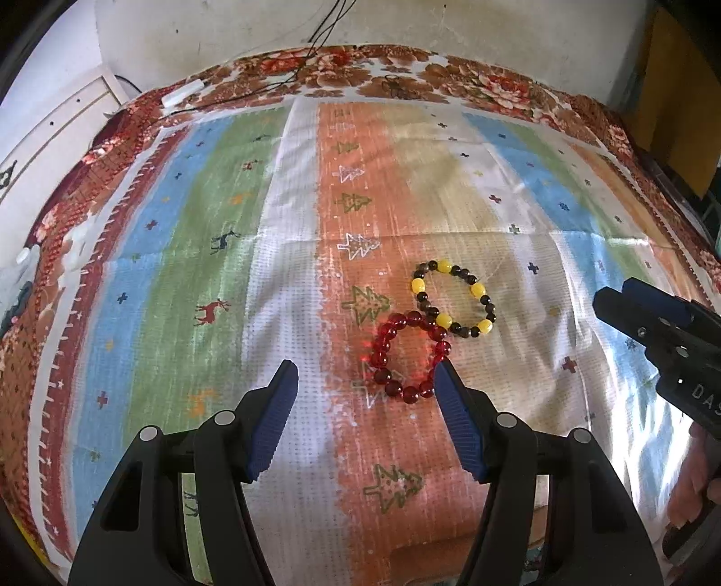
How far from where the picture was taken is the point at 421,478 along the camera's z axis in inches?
6.42

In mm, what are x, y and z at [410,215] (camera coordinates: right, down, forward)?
(50, -92, 299)

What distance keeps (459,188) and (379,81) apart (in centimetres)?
48.2

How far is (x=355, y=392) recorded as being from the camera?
0.197 metres

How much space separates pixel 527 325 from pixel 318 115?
488mm

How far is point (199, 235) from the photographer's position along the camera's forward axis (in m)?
0.268

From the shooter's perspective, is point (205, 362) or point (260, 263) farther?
point (260, 263)

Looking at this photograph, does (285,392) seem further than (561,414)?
No

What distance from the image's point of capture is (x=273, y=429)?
8.4 cm

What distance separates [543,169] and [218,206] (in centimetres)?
54.0

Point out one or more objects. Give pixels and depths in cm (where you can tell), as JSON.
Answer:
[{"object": "yellow-and-dark bracelet", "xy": [419, 285]}, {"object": "red bracelet", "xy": [379, 359]}, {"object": "striped cloth", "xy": [235, 217], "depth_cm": 28.5}, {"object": "floral bedcover", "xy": [496, 86], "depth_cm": 58.9}, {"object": "white plug", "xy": [183, 90]}]

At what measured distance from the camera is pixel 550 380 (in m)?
0.204

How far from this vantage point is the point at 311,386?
0.643 ft

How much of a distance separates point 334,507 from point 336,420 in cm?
6.6

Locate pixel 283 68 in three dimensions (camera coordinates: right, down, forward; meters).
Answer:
(-0.239, -0.668, 0.573)

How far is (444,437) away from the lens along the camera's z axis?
180mm

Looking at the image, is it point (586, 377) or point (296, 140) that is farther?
point (296, 140)

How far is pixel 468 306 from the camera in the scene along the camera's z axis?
0.795 feet
